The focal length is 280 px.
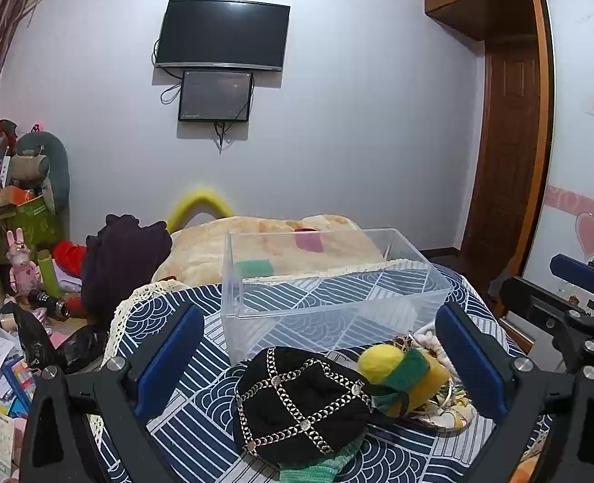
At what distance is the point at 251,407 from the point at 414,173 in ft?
6.83

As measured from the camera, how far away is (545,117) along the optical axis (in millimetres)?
851

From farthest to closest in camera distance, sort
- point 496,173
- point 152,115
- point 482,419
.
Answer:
point 496,173 > point 152,115 > point 482,419

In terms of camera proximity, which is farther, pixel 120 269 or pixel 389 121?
pixel 389 121

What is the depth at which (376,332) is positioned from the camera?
11.71 inches

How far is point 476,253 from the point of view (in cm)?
206.9

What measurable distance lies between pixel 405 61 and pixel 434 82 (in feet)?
1.02

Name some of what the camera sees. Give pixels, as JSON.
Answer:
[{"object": "black chain-trimmed pouch", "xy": [301, 405]}]

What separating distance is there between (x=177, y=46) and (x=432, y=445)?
1.76 meters

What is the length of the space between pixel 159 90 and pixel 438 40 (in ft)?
6.75

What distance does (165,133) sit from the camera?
1.38 meters

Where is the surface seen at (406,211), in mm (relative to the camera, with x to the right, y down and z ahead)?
(854, -228, 2051)

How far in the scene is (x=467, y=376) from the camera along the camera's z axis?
7.7cm

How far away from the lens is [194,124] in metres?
1.42

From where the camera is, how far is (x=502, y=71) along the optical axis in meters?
1.53

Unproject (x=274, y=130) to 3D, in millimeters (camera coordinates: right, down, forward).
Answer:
(-139, -652, 1558)

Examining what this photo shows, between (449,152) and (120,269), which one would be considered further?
(449,152)

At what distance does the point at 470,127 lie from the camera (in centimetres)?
195.0
